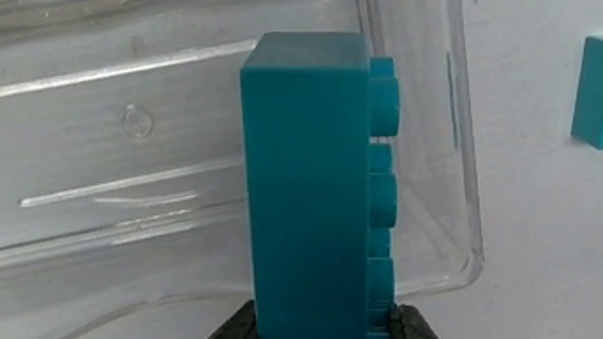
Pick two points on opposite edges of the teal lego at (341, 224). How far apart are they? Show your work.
Physical size ≈ 2.6 cm
Opposite edges: (251, 224), (394, 224)
Size in pixels = 394 - 251 = 143 px
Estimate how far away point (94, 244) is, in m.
0.214
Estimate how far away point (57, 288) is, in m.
0.217
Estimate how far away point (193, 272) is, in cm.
22.3
